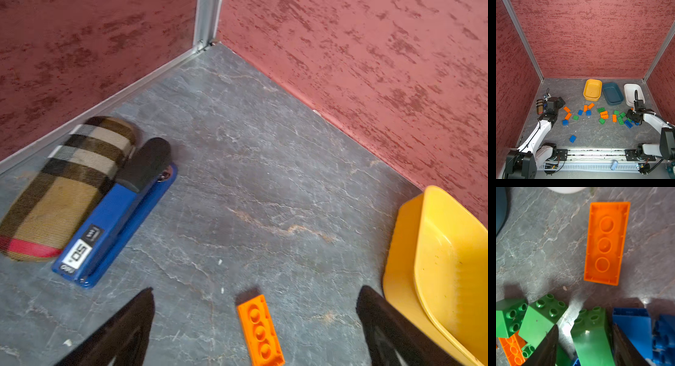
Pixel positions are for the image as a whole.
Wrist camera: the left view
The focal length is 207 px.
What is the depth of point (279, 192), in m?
0.330
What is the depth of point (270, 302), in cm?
24.9
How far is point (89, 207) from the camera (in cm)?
19.8
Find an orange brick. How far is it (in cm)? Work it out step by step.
Position in the image: (261, 330)
Edges: (244, 338), (274, 328)
Size in the image = √((274 - 244)² + (338 - 328)²) = 32 px
True size ≈ 3.5 cm
Distance = focal length · true size / size in the image = 207 · 3.5 / 32 = 22.6 cm
